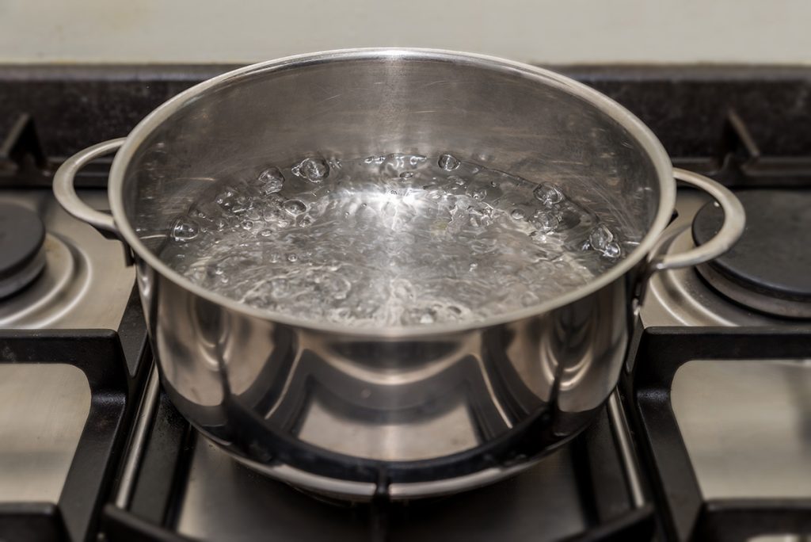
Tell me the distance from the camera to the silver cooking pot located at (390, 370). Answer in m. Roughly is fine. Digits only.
0.43
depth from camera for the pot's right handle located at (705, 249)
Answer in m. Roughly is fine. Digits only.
0.46
